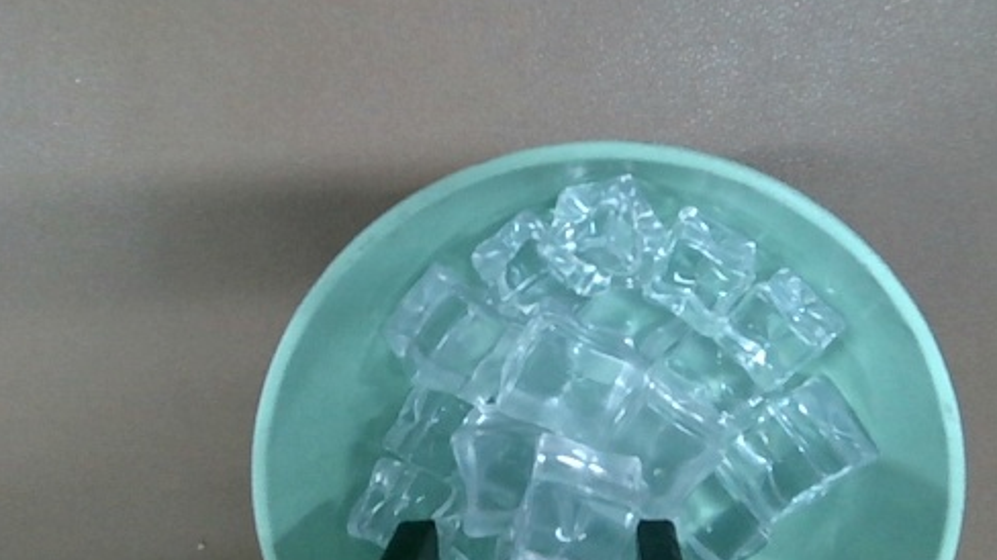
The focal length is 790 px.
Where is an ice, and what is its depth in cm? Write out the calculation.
Pixel: (701, 276)
Edges: (676, 313), (726, 229)
Span in pixels = √((726 − 676)² + (313 − 229)²) = 98 px
Real span ≈ 2.1 cm
Distance = focal length × real span ÷ span in pixels = 790 × 2.1 ÷ 98 = 16.9 cm
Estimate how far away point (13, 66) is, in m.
0.19
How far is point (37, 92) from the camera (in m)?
0.19
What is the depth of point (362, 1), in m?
0.19
